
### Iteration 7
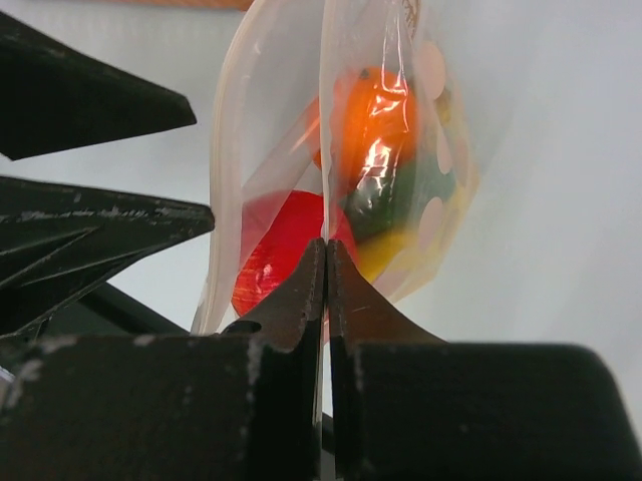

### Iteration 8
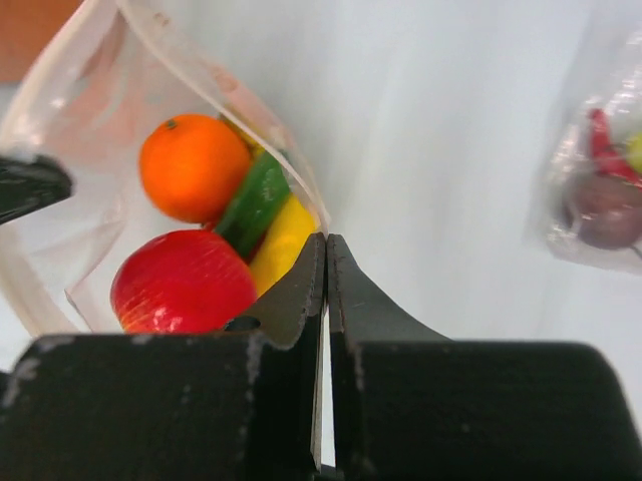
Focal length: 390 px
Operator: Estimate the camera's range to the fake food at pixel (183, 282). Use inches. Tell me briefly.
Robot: Its depth is about 8.1 inches.
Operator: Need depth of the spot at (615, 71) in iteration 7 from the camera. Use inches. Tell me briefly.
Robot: The depth is 12.5 inches.
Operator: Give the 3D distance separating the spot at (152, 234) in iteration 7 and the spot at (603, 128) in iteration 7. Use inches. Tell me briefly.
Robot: It's about 14.0 inches.
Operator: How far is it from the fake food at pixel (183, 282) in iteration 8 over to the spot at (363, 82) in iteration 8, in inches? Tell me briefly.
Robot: The distance is about 10.8 inches.
